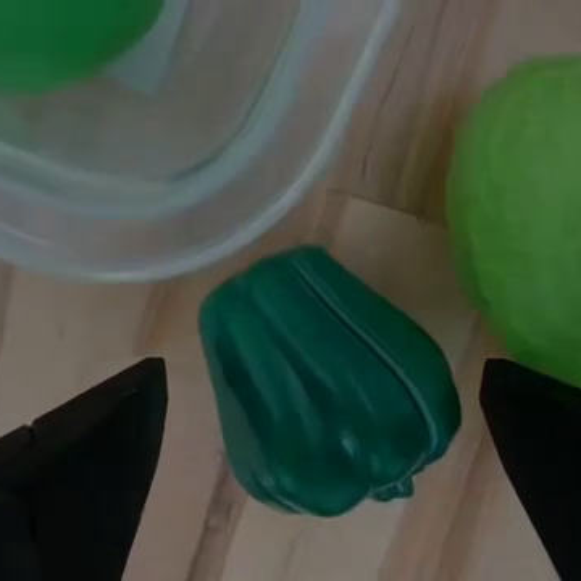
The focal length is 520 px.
Question: What's the range from the camera to the dark green toy pepper seen at column 330, row 370?
Answer: 0.094 meters, roughly.

Question: width of the dark green toy pepper seen at column 330, row 370?
Answer: I'd put it at 0.043 meters.

